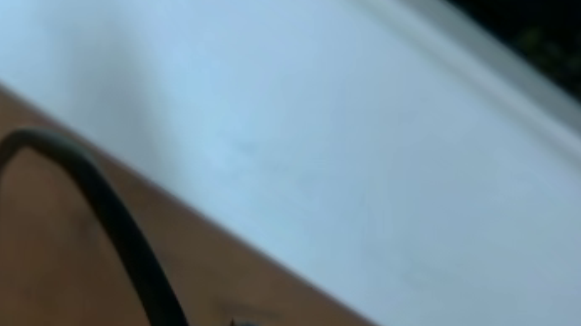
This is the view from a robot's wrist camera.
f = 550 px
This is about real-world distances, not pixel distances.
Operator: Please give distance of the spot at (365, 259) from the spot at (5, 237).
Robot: Around 0.416 metres.
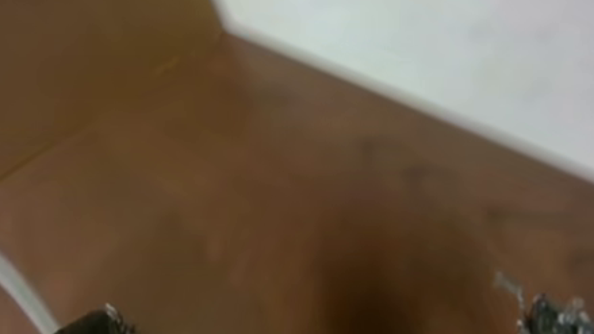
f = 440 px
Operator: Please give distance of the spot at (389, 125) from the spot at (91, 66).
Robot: Around 0.585 metres.
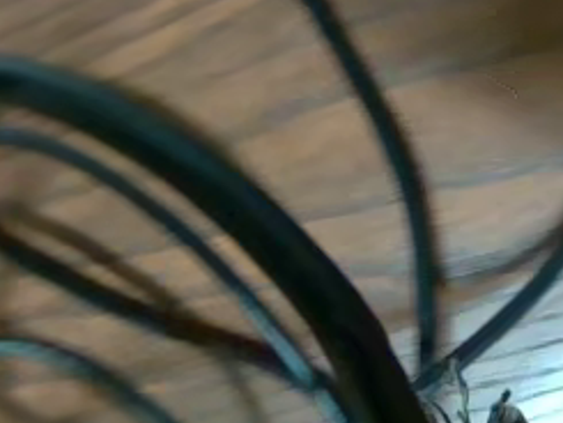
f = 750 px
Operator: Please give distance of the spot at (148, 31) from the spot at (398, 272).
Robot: Around 0.083 metres.
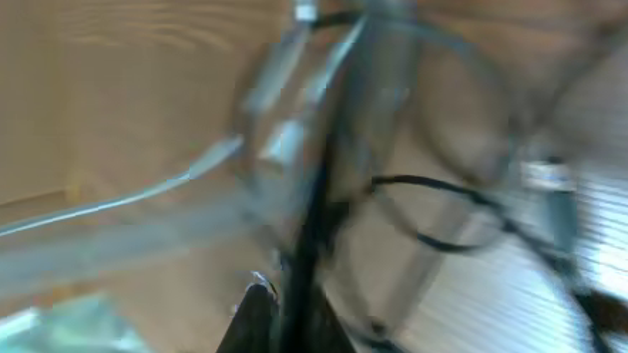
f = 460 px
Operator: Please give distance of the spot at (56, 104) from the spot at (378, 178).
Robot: Around 0.663 metres.
